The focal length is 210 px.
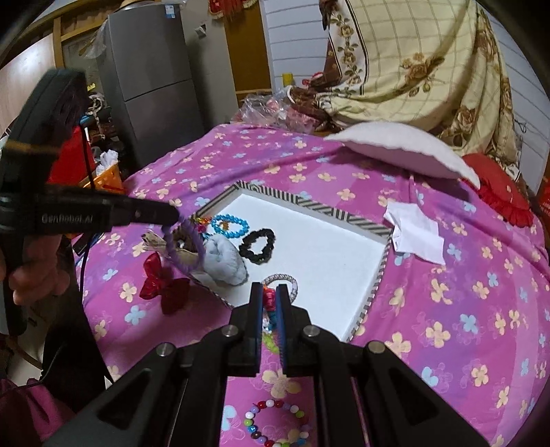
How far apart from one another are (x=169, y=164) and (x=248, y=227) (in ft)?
1.70

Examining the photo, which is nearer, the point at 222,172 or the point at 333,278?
the point at 333,278

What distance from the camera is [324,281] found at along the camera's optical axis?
0.949 ft

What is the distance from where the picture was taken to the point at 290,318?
0.301ft

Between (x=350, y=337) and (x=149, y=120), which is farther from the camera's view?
(x=149, y=120)

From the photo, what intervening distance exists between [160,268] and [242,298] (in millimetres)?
141

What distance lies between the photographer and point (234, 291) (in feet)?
0.97

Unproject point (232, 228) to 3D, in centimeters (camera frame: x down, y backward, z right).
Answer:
(-1.2, -39.5, -6.2)

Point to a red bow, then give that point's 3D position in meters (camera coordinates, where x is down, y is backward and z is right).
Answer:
(162,284), at (0.077, -0.295, -0.161)

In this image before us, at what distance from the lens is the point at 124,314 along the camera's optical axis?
280 millimetres

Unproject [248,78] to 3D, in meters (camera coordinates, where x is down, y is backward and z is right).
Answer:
(-1.097, -1.171, -0.119)

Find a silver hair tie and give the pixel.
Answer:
[284, 280]

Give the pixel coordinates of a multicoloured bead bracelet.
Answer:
(269, 303)

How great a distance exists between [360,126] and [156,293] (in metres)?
0.61

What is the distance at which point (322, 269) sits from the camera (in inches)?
11.97

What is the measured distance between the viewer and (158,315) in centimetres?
27.8

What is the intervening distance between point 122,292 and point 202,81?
1837mm

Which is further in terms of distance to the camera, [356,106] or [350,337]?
[356,106]

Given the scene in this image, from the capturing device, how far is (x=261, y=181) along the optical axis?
51.5 cm

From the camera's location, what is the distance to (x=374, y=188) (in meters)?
0.44
